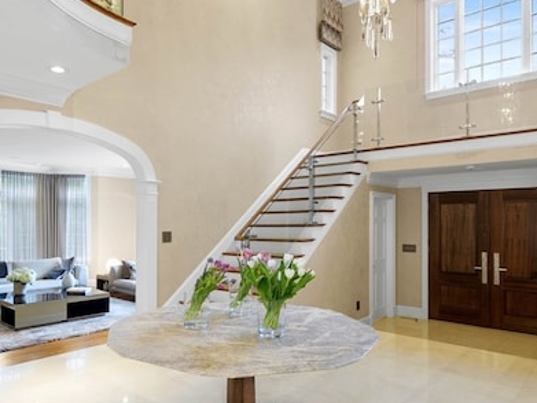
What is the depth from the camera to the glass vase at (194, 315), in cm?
284.2
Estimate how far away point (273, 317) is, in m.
2.561
